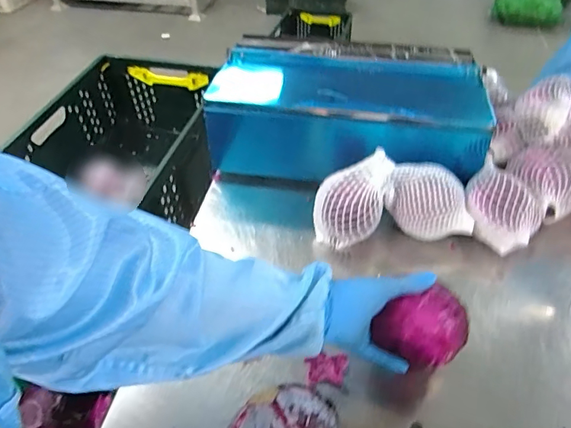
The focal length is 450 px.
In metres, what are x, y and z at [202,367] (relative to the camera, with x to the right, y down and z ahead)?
(-0.077, 0.144, 0.444)

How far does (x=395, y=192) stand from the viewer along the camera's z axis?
73.7cm

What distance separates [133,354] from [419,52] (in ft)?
2.594

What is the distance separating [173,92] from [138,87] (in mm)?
128

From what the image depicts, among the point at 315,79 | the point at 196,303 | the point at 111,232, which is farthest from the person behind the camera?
the point at 315,79

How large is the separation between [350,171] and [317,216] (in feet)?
0.308

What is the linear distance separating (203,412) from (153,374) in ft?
0.642

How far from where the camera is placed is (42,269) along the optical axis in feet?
1.006

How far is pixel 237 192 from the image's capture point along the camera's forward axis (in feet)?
2.869

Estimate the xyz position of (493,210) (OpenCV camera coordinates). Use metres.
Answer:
(0.331, -0.006, 0.713)

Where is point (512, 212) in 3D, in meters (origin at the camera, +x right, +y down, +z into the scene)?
(0.356, -0.003, 0.702)

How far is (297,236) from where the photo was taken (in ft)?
2.617

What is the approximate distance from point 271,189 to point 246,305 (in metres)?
0.442

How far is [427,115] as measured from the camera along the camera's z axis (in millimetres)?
745

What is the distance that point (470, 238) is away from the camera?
0.776m

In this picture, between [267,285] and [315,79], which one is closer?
[267,285]

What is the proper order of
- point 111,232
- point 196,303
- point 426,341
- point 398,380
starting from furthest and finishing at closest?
1. point 398,380
2. point 426,341
3. point 196,303
4. point 111,232

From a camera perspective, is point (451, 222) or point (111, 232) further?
point (451, 222)

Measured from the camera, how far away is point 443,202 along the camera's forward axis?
0.714 meters

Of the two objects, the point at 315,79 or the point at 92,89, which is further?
the point at 92,89

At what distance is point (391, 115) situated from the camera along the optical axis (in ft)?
2.424

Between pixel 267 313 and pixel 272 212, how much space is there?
393mm

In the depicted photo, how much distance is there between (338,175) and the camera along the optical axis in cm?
74.0
